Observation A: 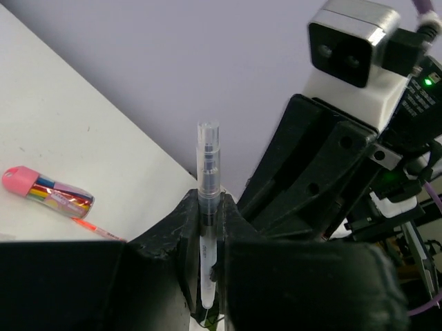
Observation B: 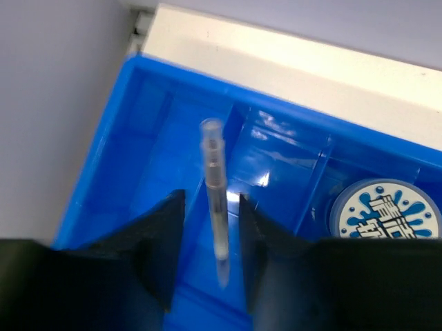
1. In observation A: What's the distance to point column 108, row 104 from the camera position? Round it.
About 27 inches
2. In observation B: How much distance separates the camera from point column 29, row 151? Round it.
About 11 inches
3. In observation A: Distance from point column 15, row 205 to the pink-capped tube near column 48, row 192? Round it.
About 2 inches
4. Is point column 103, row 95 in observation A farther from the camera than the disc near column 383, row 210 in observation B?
Yep
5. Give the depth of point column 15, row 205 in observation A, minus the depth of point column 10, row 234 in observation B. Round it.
5 inches
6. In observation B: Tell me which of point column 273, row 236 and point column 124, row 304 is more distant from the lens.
Point column 273, row 236
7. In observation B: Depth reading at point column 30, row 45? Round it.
About 10 inches
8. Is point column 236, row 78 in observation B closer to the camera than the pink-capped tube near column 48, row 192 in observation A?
Yep
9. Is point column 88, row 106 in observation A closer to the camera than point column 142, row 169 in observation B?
Nope
